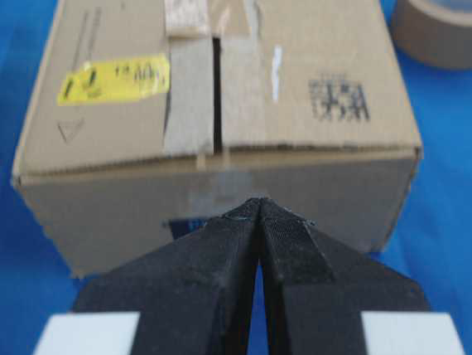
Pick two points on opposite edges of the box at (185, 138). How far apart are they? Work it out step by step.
Physical size ≈ 19.8 cm
Opposite edges: (21, 138), (419, 138)
Size in the image = 419 - 21 = 398 px
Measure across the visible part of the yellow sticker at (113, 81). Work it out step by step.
Physical size ≈ 5.8 cm
Opposite edges: (61, 87), (169, 75)
Size in the image = √((169 - 61)² + (87 - 75)²) = 109 px
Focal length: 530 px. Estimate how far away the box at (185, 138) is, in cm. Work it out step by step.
Depth = focal length × physical size / size in the image = 530 × 19.8 / 398 = 26.4 cm
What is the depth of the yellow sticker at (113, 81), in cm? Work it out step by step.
Depth = focal length × physical size / size in the image = 530 × 5.8 / 109 = 28.2 cm
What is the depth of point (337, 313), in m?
0.07
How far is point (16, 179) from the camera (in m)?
0.25
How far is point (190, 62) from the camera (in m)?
0.29
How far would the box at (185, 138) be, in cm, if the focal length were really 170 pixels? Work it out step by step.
Depth = focal length × physical size / size in the image = 170 × 19.8 / 398 = 8.5 cm
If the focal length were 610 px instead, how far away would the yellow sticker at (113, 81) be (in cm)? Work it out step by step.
Depth = focal length × physical size / size in the image = 610 × 5.8 / 109 = 32.5 cm
